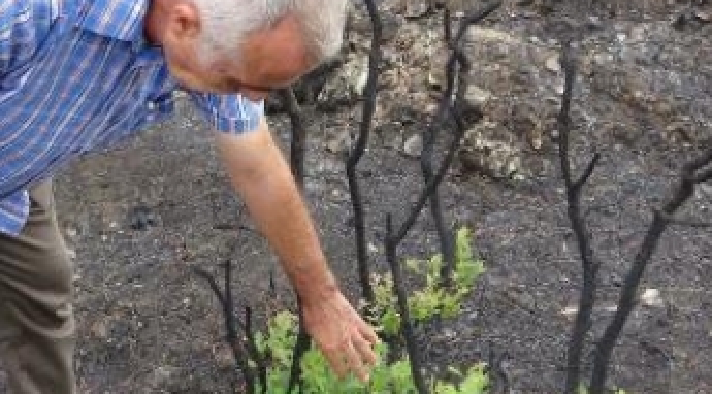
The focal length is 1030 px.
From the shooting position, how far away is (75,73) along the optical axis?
69.6 inches

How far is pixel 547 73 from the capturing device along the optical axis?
412 centimetres

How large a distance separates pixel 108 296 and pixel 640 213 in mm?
1856

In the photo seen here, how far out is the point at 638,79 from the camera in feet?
13.6

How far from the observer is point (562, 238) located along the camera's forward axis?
3556mm

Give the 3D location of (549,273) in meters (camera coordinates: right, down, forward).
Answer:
(0.63, 0.25, 3.40)

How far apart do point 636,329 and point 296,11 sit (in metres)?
1.93

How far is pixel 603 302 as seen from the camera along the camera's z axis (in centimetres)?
322

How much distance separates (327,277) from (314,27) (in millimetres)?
665

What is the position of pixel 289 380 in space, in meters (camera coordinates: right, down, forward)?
(-0.16, 0.44, 2.50)

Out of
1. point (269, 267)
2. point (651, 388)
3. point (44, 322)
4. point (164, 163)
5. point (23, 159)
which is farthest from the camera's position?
point (164, 163)

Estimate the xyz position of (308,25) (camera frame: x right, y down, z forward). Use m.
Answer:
(-0.07, -0.27, 1.59)

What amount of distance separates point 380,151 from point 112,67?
7.61ft

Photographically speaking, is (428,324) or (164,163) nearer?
(428,324)

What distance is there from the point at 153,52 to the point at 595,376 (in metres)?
1.08

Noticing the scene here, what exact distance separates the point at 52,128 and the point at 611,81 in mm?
2805

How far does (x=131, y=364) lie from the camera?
3124mm

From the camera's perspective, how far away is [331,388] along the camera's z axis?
245 cm

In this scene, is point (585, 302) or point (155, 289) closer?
point (585, 302)

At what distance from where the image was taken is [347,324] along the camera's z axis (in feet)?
7.08

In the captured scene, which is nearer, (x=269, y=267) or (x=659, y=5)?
(x=269, y=267)

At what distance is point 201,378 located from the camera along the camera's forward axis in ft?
10.0

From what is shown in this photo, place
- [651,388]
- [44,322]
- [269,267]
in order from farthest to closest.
[269,267] → [651,388] → [44,322]
